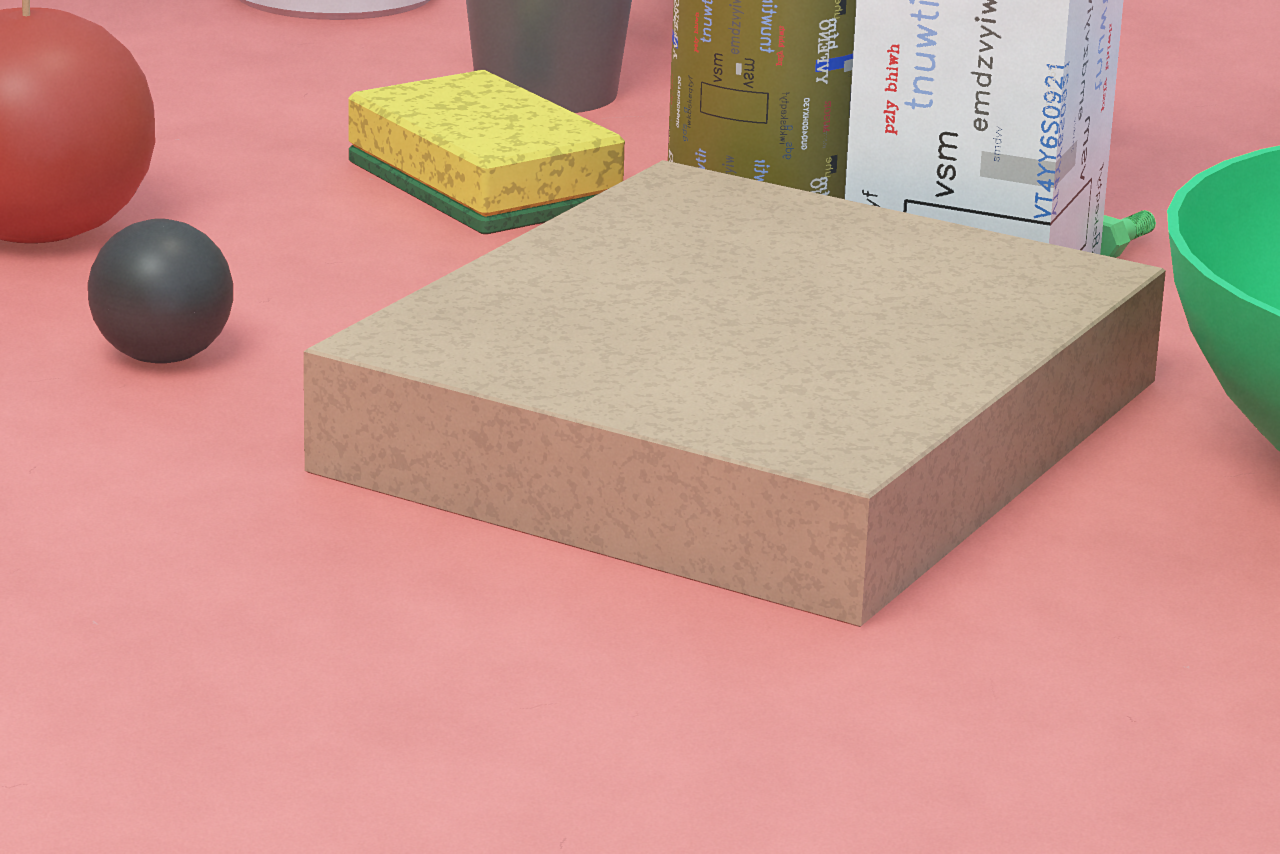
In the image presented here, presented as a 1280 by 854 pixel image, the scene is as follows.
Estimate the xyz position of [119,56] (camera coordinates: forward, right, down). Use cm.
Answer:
(106.9, -16.6, -11.8)

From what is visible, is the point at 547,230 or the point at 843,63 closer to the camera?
the point at 547,230

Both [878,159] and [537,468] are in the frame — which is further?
[878,159]

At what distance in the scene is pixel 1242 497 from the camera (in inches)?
36.70

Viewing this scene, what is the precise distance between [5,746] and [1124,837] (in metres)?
0.258

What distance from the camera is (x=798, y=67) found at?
3.500 ft

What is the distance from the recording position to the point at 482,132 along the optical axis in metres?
1.125

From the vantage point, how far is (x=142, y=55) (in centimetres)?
127.8

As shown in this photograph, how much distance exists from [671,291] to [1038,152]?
0.137m

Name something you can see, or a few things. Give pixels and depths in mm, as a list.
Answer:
- ball [160, 291]: 970 mm
- box [738, 384]: 899 mm

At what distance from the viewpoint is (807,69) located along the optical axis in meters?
1.068

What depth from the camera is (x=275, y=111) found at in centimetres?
122.1

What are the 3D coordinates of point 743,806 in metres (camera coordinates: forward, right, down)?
(0.765, 0.024, 0.086)

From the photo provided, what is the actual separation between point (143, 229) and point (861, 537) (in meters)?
0.259

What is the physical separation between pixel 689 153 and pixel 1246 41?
34.5 centimetres

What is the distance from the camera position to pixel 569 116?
1144mm

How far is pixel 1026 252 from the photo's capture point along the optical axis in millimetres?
1001

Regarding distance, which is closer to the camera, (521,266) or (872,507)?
(872,507)
